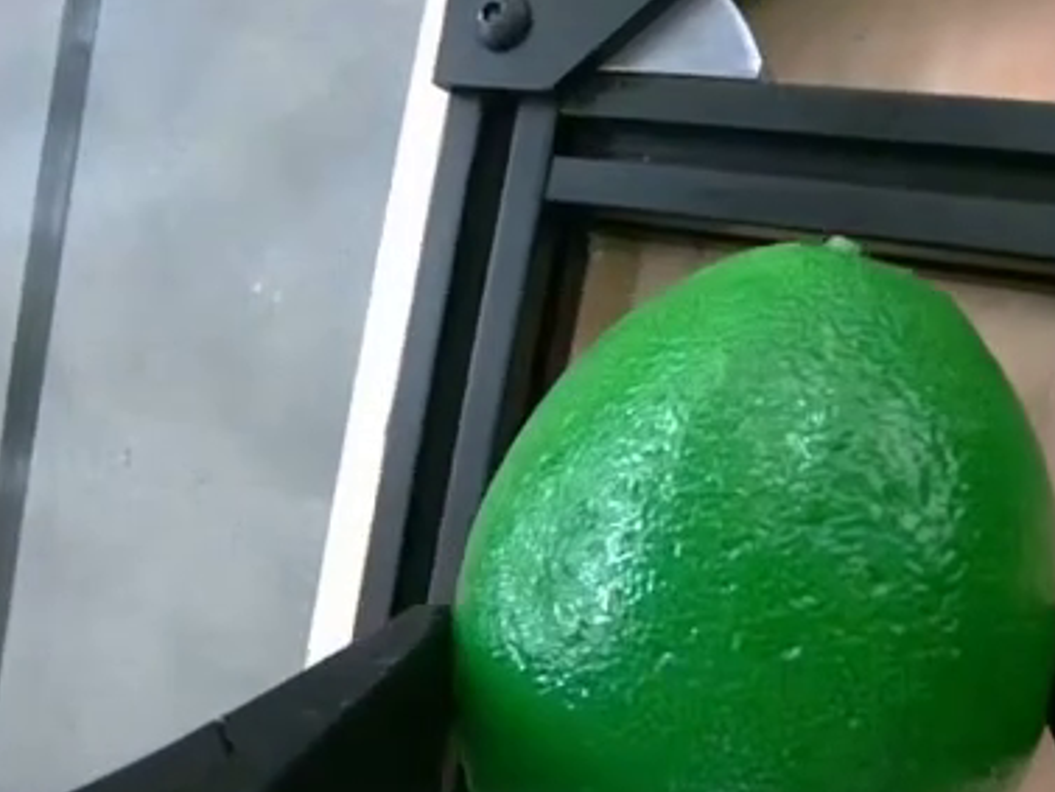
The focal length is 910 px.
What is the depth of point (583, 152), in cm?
14.2
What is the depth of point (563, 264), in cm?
14.4
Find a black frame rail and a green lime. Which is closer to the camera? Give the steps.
Black frame rail: at (868, 158), depth: about 12.6 cm
Green lime: at (759, 622), depth: about 8.2 cm
Depths: 8.2 < 12.6
Closer to the camera: green lime
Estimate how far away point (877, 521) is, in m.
0.082
